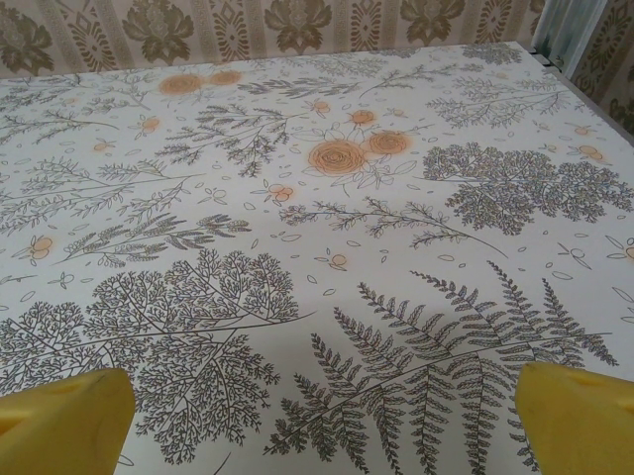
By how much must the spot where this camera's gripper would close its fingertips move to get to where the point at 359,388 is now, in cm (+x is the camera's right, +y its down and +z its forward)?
(1.6, 3.0, 7.4)

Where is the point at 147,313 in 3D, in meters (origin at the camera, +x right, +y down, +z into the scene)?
(-0.087, 0.038, 0.195)

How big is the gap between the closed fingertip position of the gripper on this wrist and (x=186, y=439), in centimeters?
9.5

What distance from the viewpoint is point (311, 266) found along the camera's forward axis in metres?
0.212

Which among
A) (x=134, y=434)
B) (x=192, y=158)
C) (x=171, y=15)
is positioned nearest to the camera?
(x=134, y=434)

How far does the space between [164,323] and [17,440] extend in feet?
0.437

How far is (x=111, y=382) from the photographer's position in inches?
3.34

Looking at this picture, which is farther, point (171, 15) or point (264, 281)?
point (171, 15)

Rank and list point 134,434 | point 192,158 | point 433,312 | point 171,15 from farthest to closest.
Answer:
point 171,15
point 192,158
point 433,312
point 134,434

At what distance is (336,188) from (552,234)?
0.132 meters

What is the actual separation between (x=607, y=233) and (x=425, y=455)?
0.170m

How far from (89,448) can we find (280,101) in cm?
29.9

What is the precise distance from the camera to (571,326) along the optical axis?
18.4cm

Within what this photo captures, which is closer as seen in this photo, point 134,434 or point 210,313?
point 134,434

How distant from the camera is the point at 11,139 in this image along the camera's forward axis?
30.5cm

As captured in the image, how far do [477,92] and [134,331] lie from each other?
1.051ft

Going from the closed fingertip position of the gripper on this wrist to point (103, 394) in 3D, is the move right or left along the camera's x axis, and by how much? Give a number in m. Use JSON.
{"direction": "left", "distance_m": 0.047}

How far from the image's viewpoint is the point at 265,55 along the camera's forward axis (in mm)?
424

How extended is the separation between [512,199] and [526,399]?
0.180 metres

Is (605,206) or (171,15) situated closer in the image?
(605,206)

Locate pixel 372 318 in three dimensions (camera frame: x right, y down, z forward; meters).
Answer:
(0.026, 0.040, 0.190)

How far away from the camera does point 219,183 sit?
261 mm

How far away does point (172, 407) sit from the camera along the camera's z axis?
16.4 centimetres

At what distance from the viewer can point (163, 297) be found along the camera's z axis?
0.201 m

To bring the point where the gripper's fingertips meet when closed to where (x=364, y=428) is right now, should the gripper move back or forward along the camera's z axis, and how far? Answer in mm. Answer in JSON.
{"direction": "forward", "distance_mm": 63}

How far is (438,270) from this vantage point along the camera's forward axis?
208mm

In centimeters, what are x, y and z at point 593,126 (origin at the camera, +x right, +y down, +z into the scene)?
(21.1, -8.6, 29.5)
